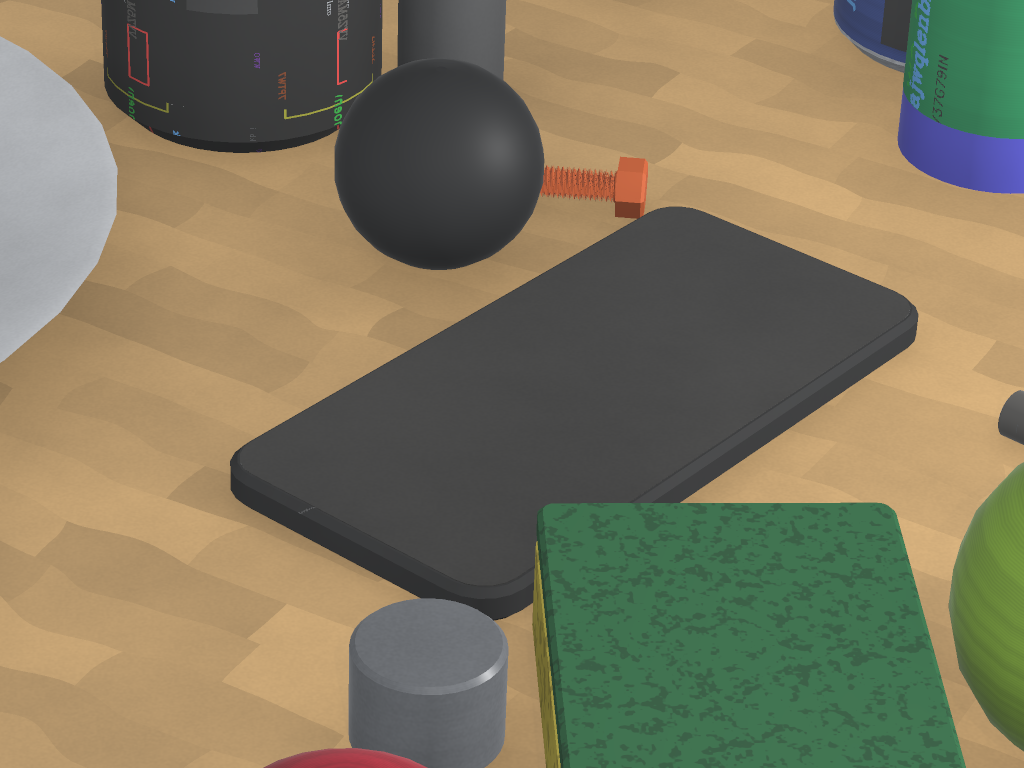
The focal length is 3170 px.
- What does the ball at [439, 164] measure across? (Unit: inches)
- Around 1.9 inches
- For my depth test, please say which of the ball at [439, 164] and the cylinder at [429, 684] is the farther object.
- The ball
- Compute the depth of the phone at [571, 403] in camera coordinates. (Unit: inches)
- Around 26.3 inches
